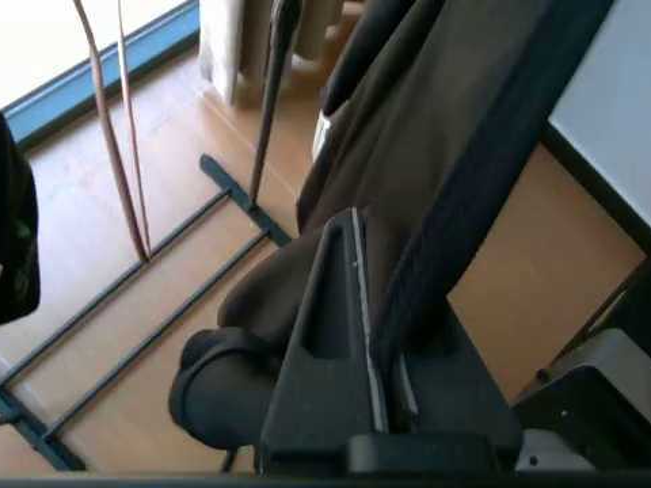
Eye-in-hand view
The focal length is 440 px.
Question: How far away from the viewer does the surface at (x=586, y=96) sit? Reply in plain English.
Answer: 1300 millimeters, roughly.

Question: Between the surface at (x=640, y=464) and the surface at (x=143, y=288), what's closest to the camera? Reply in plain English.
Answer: The surface at (x=640, y=464) sits closer.

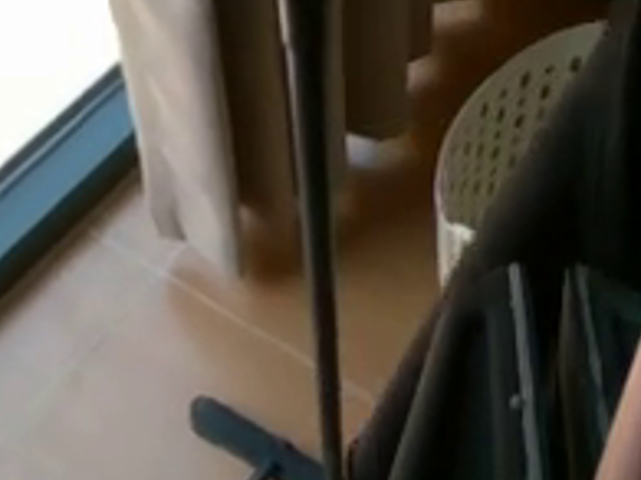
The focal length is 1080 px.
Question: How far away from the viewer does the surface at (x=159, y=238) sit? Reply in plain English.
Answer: 1420 millimeters, roughly.

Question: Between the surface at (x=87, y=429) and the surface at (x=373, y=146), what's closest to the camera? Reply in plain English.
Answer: The surface at (x=87, y=429) sits closer.

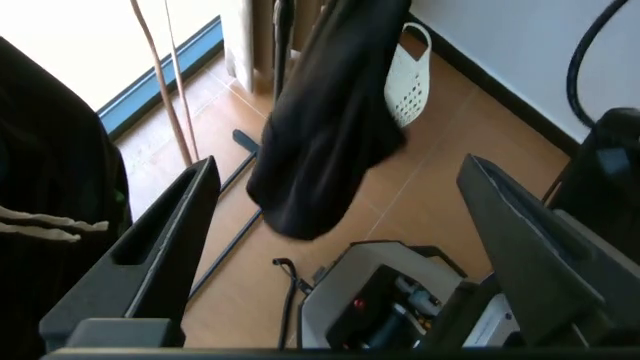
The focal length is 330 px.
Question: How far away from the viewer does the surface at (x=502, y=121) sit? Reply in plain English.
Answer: 1435 millimeters, roughly.

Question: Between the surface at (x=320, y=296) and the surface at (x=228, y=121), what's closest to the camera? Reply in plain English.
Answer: The surface at (x=320, y=296) sits closer.

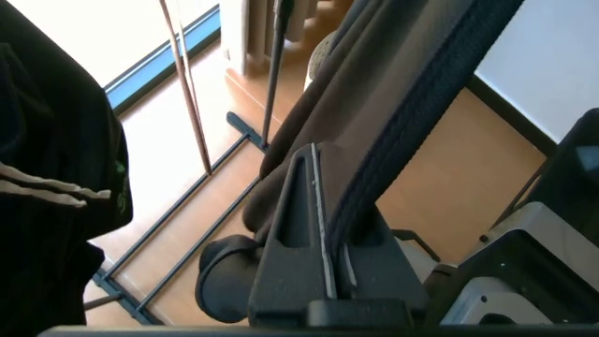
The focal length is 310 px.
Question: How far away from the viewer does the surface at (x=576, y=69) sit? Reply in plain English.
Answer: 1112 millimeters, roughly.

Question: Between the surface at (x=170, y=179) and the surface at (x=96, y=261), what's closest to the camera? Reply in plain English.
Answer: The surface at (x=96, y=261) sits closer.

